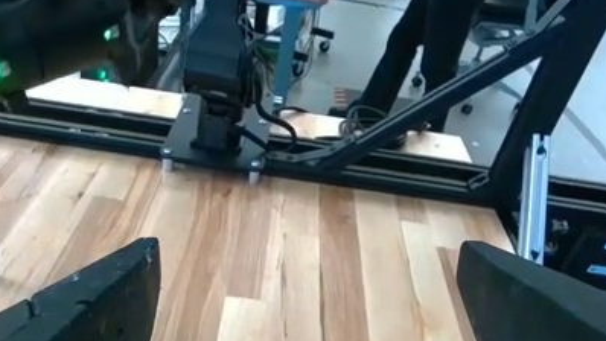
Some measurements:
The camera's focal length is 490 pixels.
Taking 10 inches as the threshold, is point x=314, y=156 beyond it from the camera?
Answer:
yes
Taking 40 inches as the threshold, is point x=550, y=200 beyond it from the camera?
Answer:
no
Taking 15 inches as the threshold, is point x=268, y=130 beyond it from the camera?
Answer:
yes
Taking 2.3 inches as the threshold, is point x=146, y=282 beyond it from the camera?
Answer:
yes
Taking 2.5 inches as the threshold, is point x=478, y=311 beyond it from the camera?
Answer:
yes
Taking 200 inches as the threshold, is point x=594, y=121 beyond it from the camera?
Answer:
no
